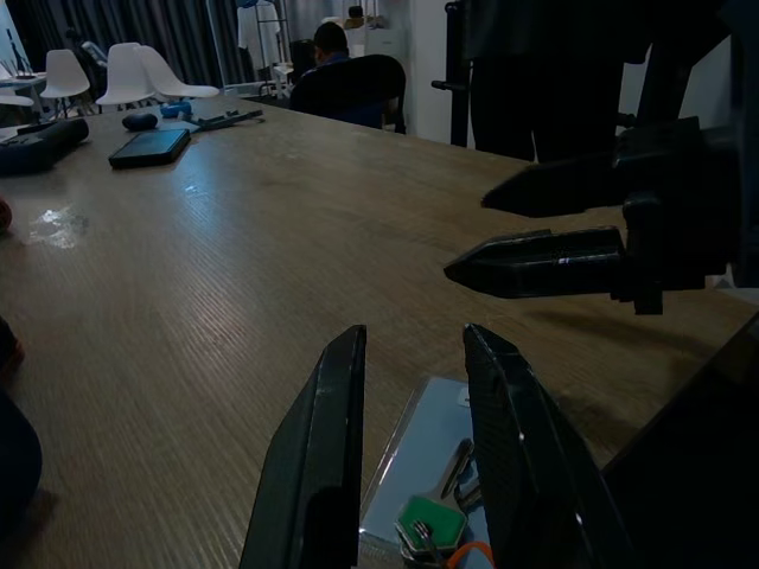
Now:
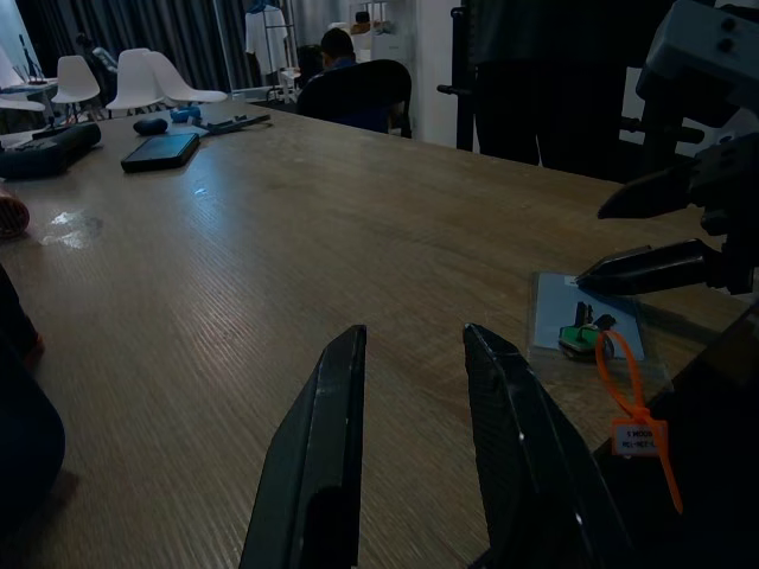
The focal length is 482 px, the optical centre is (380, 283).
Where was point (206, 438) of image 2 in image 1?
[195, 452]
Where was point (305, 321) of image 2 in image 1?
[299, 325]
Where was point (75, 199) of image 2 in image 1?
[60, 197]
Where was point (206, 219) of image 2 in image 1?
[197, 218]
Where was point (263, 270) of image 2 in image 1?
[255, 271]
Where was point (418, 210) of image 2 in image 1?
[414, 208]
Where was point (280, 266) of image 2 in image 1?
[273, 266]
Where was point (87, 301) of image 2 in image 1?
[70, 304]
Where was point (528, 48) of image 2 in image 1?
[524, 42]
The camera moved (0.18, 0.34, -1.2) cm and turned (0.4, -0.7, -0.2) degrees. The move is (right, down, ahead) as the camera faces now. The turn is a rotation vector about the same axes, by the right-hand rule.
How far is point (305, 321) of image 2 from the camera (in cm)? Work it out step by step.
In image 1: (299, 325)
Lens distortion: small
Without the rotation = (299, 325) rotated by (-0.4, 0.7, 0.2) degrees = (305, 328)
Parallax in y = 328 - 321 = 7 px, too small to triangulate
Depth ≈ 29.4 cm
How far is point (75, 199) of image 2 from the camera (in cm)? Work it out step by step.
In image 1: (60, 197)
Lens distortion: small
Without the rotation = (60, 197) rotated by (-0.4, 0.7, 0.2) degrees = (69, 200)
Parallax in x = 69 - 75 = -6 px, too small to triangulate
Depth ≈ 54.2 cm
